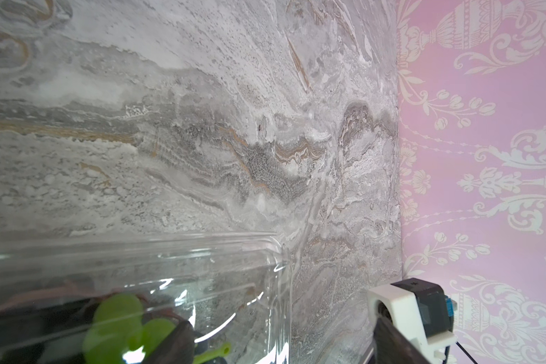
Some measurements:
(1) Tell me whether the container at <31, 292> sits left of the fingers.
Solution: Yes
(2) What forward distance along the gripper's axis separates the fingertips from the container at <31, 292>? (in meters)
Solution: Roughly 0.016 meters
